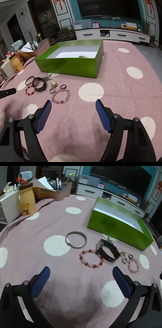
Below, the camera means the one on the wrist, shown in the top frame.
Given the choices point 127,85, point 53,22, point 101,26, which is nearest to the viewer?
point 127,85

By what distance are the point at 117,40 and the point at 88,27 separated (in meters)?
0.759

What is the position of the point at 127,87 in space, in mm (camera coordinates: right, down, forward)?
(142, 21, 201)

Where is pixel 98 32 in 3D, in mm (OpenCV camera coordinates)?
(433, -1144, 1534)

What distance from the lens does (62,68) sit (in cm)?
27.5

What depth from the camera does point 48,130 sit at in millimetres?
148

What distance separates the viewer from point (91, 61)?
0.210 m

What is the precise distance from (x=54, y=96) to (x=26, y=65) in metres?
0.442

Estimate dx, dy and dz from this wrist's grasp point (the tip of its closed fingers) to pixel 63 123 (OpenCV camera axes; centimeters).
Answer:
(-2.8, 6.5, 3.2)

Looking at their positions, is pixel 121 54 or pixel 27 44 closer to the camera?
pixel 121 54

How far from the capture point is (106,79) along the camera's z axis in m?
0.242

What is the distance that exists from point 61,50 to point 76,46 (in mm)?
111

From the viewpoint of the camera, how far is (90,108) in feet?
0.593

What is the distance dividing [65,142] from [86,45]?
1.371 ft

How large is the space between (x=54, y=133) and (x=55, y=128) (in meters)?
0.012

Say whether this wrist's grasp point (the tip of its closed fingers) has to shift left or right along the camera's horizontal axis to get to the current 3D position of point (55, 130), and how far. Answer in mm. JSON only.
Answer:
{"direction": "left", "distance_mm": 47}

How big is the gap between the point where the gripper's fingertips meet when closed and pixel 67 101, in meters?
0.085

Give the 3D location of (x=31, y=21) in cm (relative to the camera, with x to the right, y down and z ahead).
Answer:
(-167.5, -212.0, 164.7)

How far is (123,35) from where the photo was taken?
139.3 cm

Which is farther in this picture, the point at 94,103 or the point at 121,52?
the point at 121,52

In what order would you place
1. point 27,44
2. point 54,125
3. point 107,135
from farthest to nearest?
point 27,44, point 54,125, point 107,135

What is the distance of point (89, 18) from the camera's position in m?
1.534

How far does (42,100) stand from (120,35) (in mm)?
1987

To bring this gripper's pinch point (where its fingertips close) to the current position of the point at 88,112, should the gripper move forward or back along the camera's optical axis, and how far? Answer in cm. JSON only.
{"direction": "forward", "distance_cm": 4.6}

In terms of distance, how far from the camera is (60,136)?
0.137 m

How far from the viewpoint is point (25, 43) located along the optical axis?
2402 mm

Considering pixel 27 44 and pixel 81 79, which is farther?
pixel 27 44
